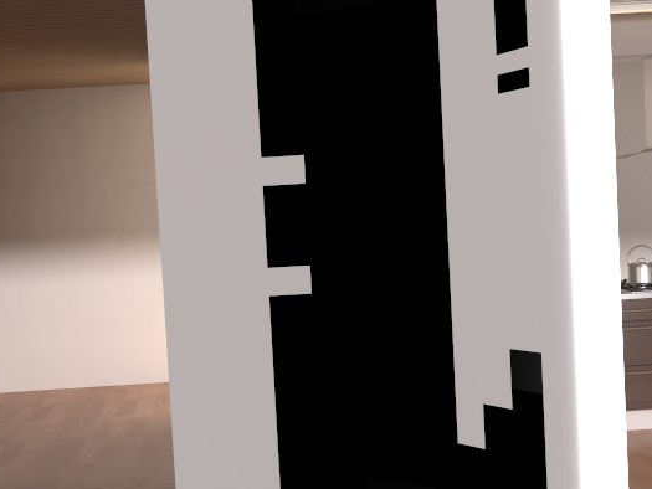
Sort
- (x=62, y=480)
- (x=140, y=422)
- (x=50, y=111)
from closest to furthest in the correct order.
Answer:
1. (x=62, y=480)
2. (x=140, y=422)
3. (x=50, y=111)

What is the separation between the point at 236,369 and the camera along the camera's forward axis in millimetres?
3578

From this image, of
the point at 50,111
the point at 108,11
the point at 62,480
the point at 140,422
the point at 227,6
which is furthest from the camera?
the point at 50,111

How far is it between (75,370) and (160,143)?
22.1ft

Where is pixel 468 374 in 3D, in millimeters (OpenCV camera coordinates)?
(468, 427, 3653)

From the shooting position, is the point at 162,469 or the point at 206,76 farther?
the point at 162,469

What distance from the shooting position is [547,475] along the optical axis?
3.70 m

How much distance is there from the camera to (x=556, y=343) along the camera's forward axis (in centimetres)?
367

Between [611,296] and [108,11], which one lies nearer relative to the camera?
[611,296]

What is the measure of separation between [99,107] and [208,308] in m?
6.57

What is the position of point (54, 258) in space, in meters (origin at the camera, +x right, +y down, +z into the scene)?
(-2.45, 0.13, 9.78)

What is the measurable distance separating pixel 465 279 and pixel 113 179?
6638mm

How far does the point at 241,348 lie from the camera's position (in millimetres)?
3577

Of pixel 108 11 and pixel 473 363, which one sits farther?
pixel 108 11

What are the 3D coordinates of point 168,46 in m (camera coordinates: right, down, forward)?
(-0.51, -0.63, 3.51)

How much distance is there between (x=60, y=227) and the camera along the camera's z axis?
978cm

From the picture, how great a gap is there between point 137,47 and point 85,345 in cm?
351

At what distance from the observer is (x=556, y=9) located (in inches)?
142

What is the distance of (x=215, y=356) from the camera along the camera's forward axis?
141 inches

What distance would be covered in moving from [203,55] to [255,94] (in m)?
0.21

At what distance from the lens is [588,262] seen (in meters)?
3.67

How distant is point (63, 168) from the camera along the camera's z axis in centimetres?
975

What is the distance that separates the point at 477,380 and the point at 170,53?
1.46 m
